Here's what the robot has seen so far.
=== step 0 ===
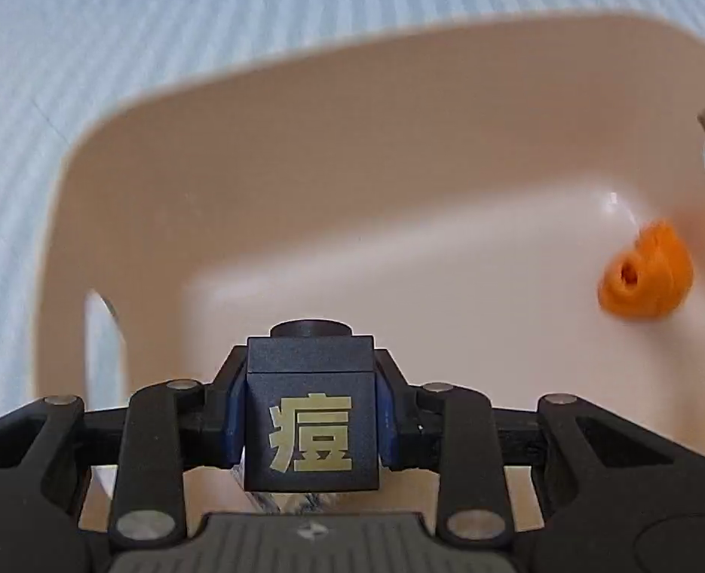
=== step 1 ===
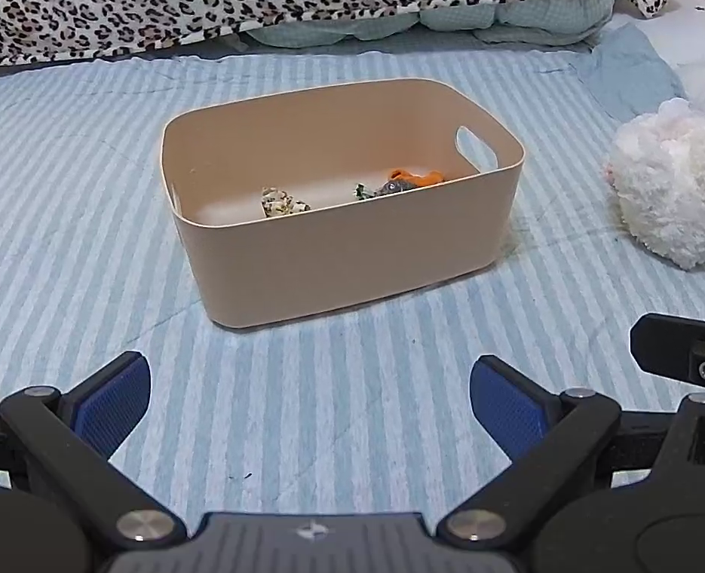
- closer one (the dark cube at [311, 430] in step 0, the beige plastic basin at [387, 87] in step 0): The dark cube.
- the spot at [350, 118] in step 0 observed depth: 24.0 cm.
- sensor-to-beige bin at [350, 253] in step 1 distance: 42.7 cm.
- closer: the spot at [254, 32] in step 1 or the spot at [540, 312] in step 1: The spot at [540, 312] in step 1.
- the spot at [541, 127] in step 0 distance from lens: 27.6 cm.
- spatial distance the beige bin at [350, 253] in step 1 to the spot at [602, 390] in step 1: 23.4 cm.
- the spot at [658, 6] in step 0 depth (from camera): 42.8 cm.
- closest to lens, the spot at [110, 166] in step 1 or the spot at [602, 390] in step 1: The spot at [602, 390] in step 1.
